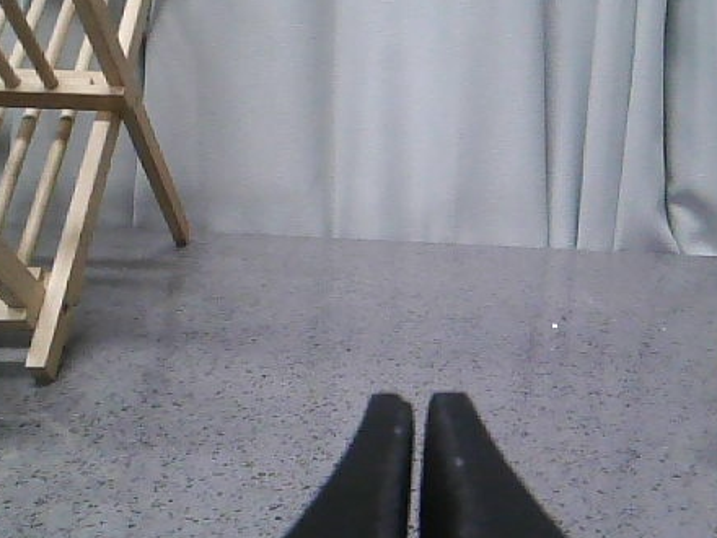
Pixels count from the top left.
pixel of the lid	Not visible
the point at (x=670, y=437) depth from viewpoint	38 centimetres
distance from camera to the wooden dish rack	51 centimetres
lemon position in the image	Not in frame
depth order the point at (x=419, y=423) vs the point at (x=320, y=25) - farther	The point at (x=320, y=25)
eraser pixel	Eraser not visible
